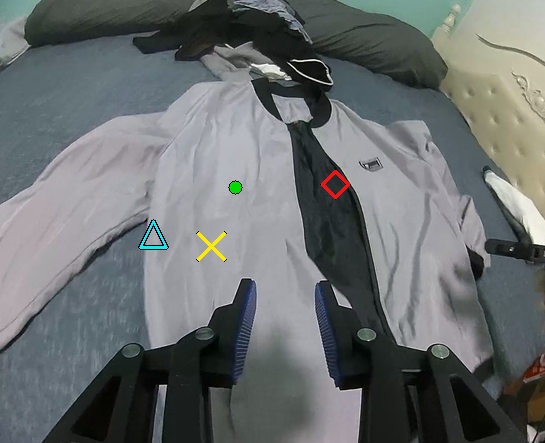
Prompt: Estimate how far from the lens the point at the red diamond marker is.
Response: 37.5 centimetres.

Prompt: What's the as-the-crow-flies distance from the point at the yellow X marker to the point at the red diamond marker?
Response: 21.5 centimetres.

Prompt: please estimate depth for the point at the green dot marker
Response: 31.2 centimetres.

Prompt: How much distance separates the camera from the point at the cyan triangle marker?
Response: 23.7 centimetres.

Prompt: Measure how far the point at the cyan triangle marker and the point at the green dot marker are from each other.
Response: 12.1 centimetres.

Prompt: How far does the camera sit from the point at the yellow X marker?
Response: 26.3 centimetres.

